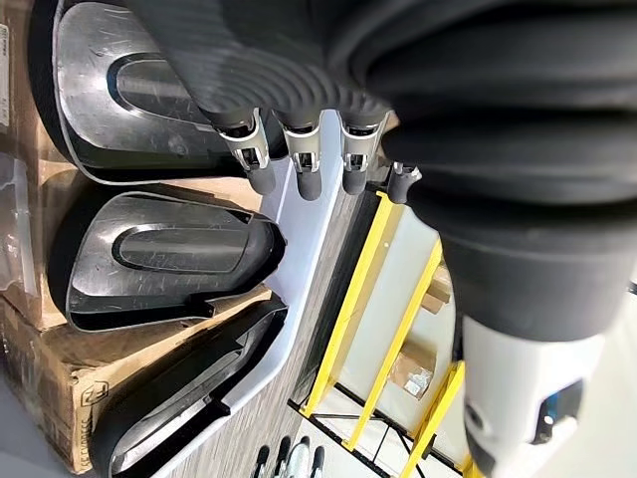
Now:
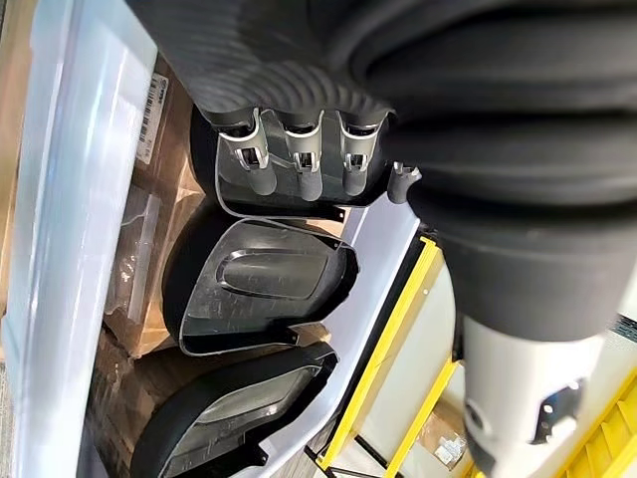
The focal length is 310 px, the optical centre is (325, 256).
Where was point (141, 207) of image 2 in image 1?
[9, 174]
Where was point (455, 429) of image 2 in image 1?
[421, 364]
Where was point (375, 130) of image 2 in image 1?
on the gripper
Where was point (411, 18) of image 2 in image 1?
on the gripper
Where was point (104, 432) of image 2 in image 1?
[37, 408]
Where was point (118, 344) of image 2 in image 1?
[27, 320]
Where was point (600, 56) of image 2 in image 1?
on the gripper
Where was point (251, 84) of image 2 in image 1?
on the gripper
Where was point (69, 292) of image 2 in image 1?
out of view
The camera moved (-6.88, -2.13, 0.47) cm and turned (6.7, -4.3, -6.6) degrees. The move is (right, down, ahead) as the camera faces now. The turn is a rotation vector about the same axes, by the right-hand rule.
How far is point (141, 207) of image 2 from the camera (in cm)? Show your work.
Match in image 1: (9, 174)
Lens distortion: small
Without the rotation = (9, 174) rotated by (-6.7, 4.3, 6.6) degrees = (69, 185)
Parallax in x = 69 − 141 = -72 px
Pixels from centre = 69 − 325 = -256 px
Depth = (focal length × move right − pixels from centre × move ahead) ÷ parallax = (310 × (-6.88) − (-256) × 0.47) ÷ (-72) = (-2132.8 − (-120.32)) ÷ (-72) = -2012.48 ÷ (-72) = 28.0 cm
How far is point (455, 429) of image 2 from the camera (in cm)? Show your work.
Match in image 1: (421, 364)
Lens distortion: small
Without the rotation = (421, 364) rotated by (-6.7, 4.3, 6.6) degrees = (437, 423)
Parallax in x = 437 − 455 = -18 px
Pixels from centre = 437 − 325 = 112 px
Depth = (focal length × move right − pixels from centre × move ahead) ÷ parallax = (310 × (-6.88) − 112 × 0.47) ÷ (-18) = (-2132.8 − 52.64) ÷ (-18) = -2185.44 ÷ (-18) = 121.4 cm
